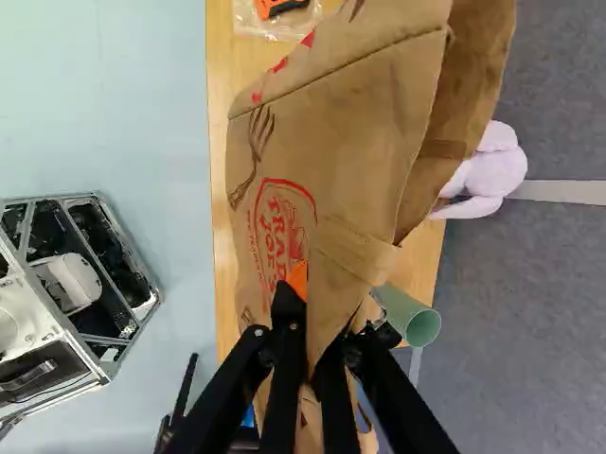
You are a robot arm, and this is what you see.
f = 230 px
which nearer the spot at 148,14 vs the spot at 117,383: The spot at 148,14
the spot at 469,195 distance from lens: 50.1 cm
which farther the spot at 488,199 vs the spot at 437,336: The spot at 437,336
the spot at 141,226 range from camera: 104.4 cm
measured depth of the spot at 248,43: 41.1 cm
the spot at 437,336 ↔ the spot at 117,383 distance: 156.9 cm
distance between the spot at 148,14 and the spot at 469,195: 133.8 cm
